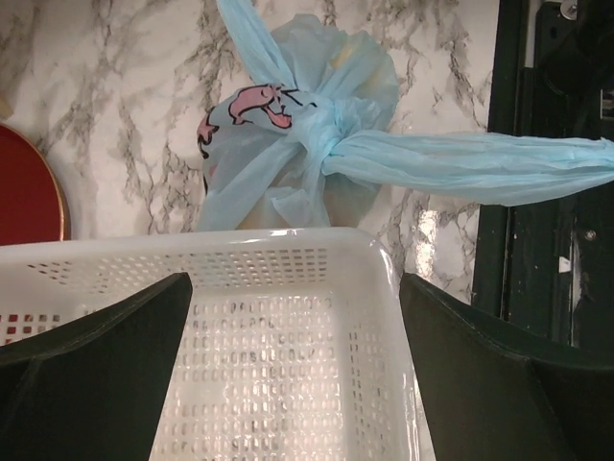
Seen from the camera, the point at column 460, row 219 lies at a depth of 16in.
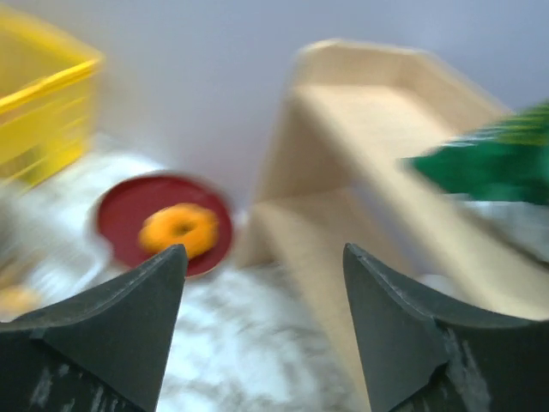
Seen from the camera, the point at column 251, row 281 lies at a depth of 28in.
